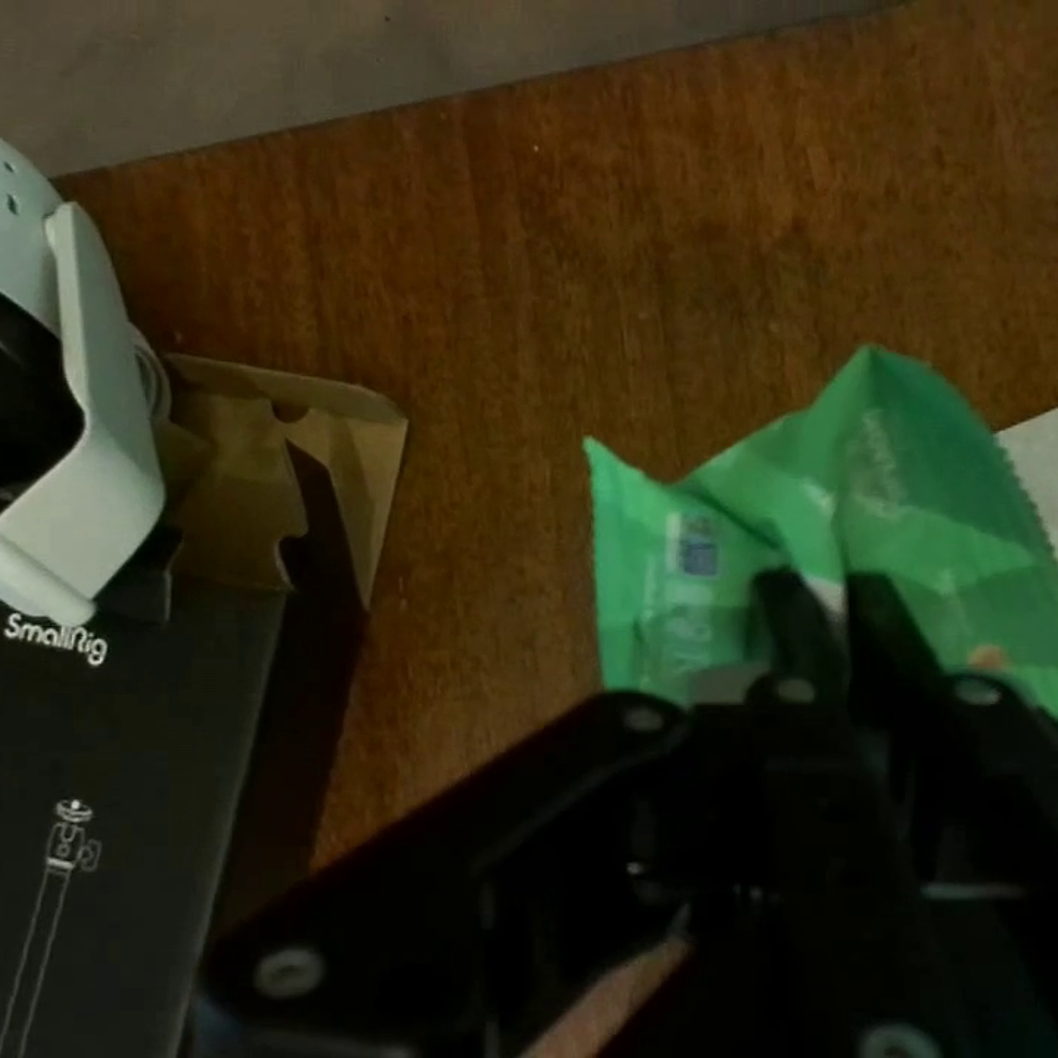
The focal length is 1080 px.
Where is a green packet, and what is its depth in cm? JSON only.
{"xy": [872, 487], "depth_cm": 16.8}
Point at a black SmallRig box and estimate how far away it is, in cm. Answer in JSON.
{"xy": [147, 725], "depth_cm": 28.2}
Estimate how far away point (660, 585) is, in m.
0.167
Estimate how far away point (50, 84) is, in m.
1.309
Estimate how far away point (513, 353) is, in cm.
36.2
